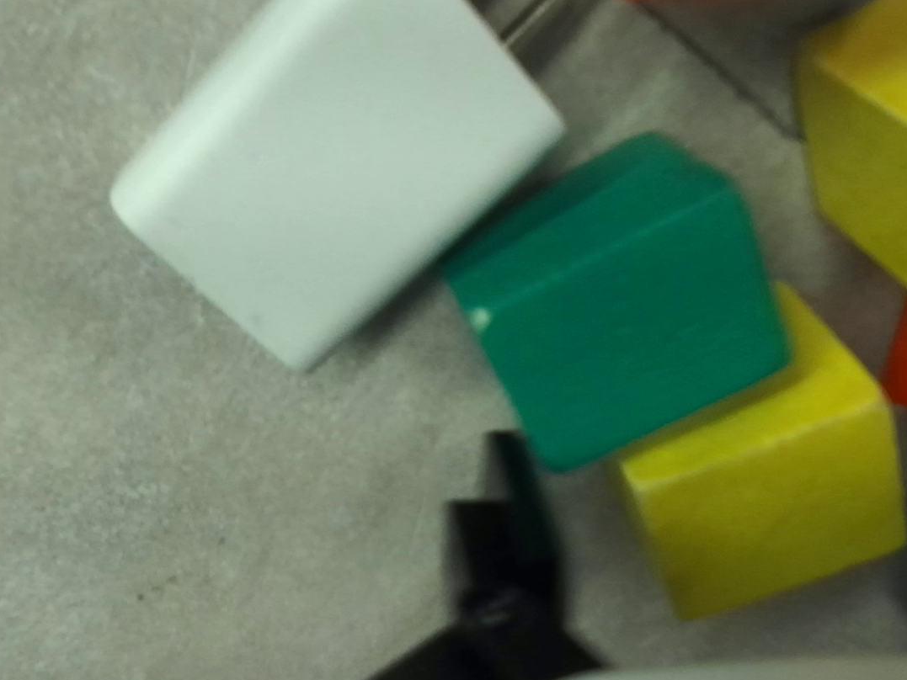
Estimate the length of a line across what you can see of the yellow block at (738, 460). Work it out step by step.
Real size ≈ 4.0 cm
Endpoints: (633, 506), (884, 397)
Size in pixels = √((884 − 633)² + (506 − 397)²) = 274 px
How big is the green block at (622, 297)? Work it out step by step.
Real size ≈ 3.9 cm
Endpoints: (493, 364), (752, 230)
Size in pixels = √((752 − 493)² + (364 − 230)²) = 292 px
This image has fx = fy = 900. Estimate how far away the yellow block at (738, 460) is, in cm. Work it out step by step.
Depth = focal length × real size / size in pixels = 900 × 4.0 / 274 = 13.1 cm
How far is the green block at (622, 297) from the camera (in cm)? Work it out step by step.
Depth = focal length × real size / size in pixels = 900 × 3.9 / 292 = 12.0 cm
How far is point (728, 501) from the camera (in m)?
0.145
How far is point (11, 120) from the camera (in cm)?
13.9
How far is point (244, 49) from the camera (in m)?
0.118
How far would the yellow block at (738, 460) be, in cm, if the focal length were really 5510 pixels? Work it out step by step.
Depth = focal length × real size / size in pixels = 5510 × 4.0 / 274 = 80.4 cm
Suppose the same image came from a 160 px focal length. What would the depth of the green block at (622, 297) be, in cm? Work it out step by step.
Depth = focal length × real size / size in pixels = 160 × 3.9 / 292 = 2.1 cm
